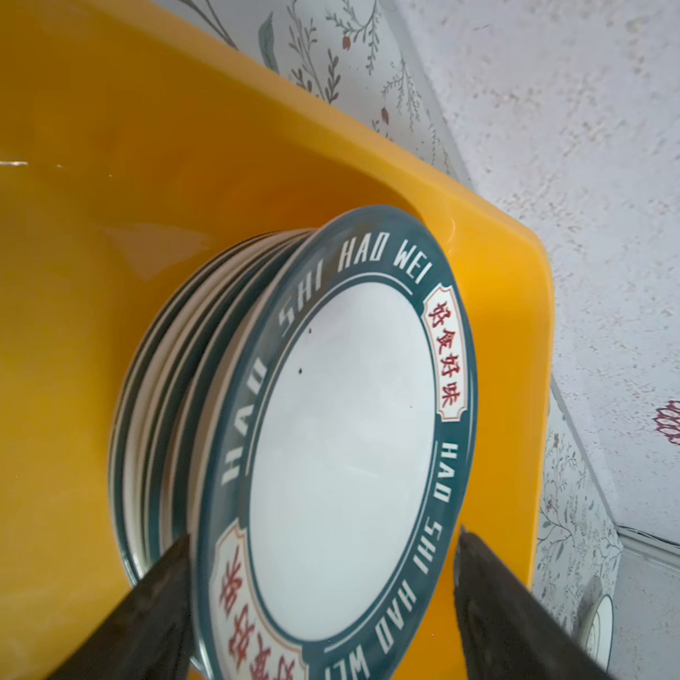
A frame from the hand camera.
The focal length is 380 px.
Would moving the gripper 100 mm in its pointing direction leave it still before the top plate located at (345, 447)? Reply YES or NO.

NO

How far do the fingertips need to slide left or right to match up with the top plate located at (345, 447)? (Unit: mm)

8 mm right

